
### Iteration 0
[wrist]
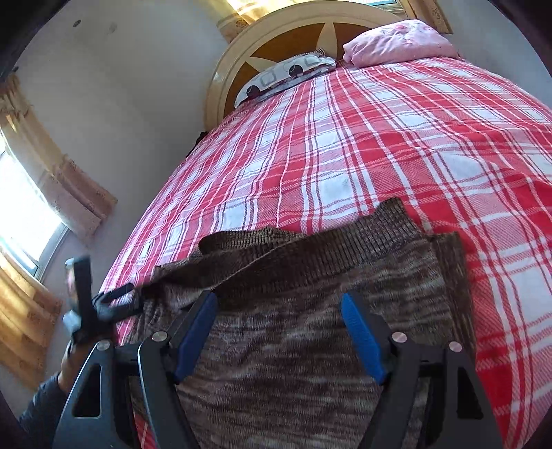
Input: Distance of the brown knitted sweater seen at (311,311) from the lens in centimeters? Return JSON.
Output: {"value_cm": 15.7}
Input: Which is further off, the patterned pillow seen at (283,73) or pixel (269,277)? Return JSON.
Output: {"value": "patterned pillow seen at (283,73)"}

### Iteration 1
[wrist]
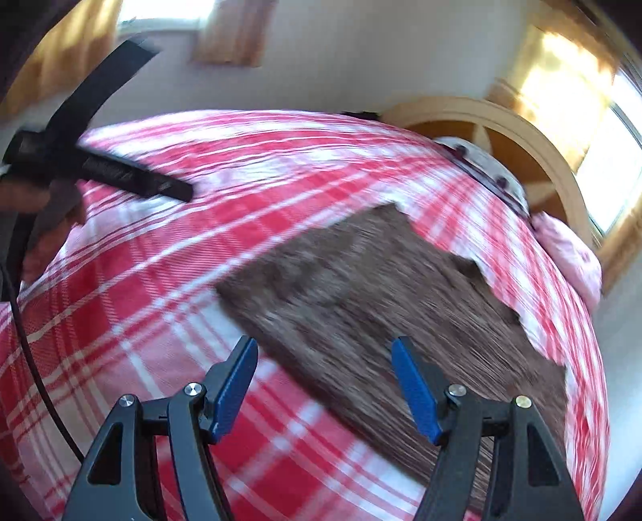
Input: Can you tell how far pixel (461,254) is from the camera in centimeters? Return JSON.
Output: {"value_cm": 33.9}
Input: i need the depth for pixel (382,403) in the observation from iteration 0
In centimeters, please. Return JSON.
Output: {"value_cm": 4.2}
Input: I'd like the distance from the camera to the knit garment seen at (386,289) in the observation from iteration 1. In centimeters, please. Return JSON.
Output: {"value_cm": 22.6}
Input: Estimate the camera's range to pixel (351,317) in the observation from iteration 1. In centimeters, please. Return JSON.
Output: {"value_cm": 19.3}
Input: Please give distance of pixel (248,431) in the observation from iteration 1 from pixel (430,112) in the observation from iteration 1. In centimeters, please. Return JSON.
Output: {"value_cm": 184.0}
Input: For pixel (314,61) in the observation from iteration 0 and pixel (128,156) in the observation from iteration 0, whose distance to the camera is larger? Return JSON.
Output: {"value": "pixel (128,156) in the observation from iteration 0"}
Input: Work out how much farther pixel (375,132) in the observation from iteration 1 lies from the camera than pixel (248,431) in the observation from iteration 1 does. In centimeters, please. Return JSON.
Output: {"value_cm": 71.4}
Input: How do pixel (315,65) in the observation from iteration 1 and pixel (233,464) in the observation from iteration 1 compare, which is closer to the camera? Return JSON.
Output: {"value": "pixel (233,464) in the observation from iteration 1"}
